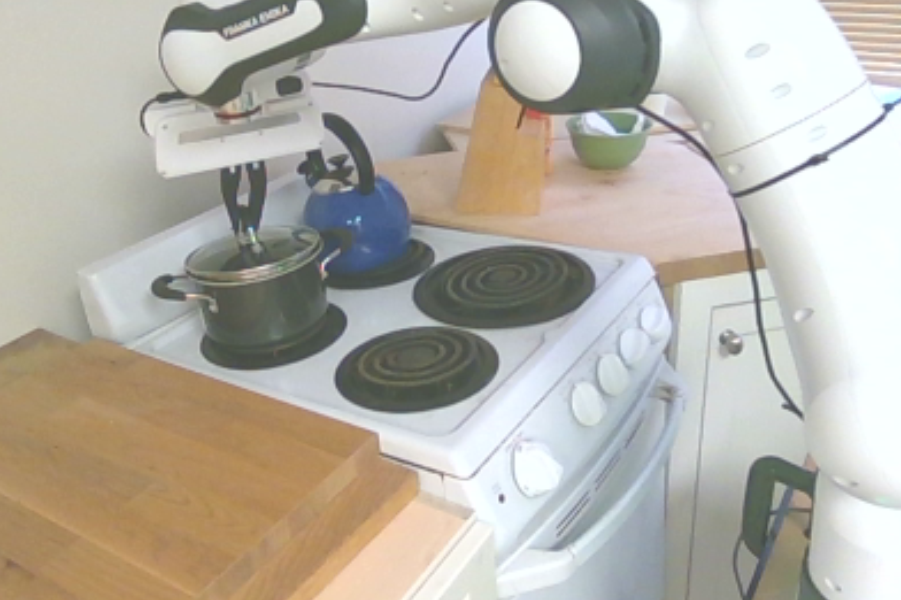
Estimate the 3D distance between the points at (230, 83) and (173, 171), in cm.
22.8
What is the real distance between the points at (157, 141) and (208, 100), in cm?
17.2
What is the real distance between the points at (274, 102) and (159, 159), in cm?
14.4
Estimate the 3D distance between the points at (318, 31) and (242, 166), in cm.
34.4
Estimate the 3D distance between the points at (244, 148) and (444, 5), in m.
0.401
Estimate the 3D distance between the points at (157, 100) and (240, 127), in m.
0.096
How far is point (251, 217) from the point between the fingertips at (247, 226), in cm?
2.2
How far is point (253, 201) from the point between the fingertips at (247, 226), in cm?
4.2
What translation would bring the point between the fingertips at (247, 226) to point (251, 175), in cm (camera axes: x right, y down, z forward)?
1.3, -5.9, -4.5
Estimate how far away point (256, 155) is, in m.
1.069
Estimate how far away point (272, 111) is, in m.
1.044
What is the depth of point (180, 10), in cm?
85.1
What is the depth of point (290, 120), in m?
1.067
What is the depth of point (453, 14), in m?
0.740
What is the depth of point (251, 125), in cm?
105.1
